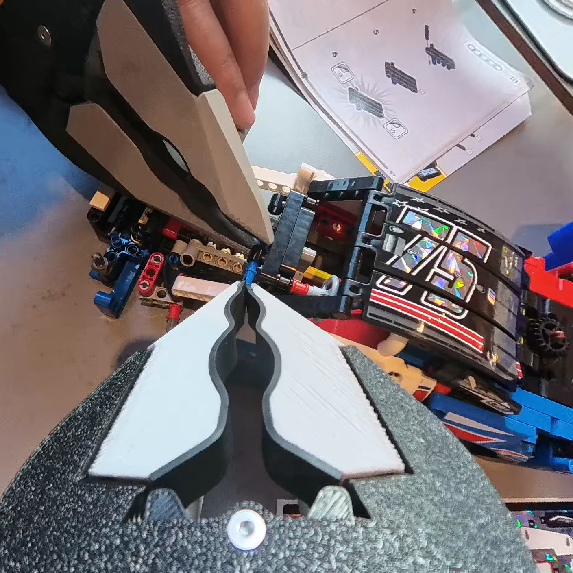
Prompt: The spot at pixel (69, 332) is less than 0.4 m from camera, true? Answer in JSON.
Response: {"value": true}

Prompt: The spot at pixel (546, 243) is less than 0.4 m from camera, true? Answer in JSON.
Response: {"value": true}

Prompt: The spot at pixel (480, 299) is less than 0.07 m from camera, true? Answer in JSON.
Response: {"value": false}

